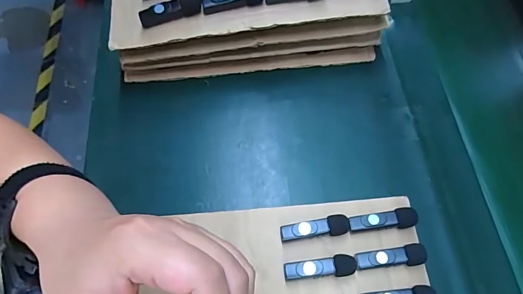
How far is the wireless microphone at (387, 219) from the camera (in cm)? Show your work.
Edge pixels: (349, 224), (417, 216)
Real span across the line of sight ≈ 6.6 cm
Span in the image = sqrt((417 - 349)^2 + (224 - 216)^2) = 68 px
Focal length ≈ 340 px
Depth = focal length * real span / span in the image = 340 * 6.6 / 68 = 33.0 cm
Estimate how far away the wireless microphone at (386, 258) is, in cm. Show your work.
Edge pixels: (356, 262), (426, 253)
Real span across the line of sight ≈ 6.5 cm
Span in the image = sqrt((426 - 356)^2 + (262 - 253)^2) = 71 px
Depth = focal length * real span / span in the image = 340 * 6.5 / 71 = 31.1 cm
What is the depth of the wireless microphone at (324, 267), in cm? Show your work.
Edge pixels: (283, 272), (356, 264)
Real span across the line of sight ≈ 6.6 cm
Span in the image = sqrt((356 - 283)^2 + (272 - 264)^2) = 73 px
Depth = focal length * real span / span in the image = 340 * 6.6 / 73 = 30.7 cm
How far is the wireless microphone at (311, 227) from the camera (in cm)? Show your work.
Edge pixels: (280, 233), (349, 223)
Real span across the line of sight ≈ 6.6 cm
Span in the image = sqrt((349 - 280)^2 + (233 - 223)^2) = 70 px
Depth = focal length * real span / span in the image = 340 * 6.6 / 70 = 32.1 cm
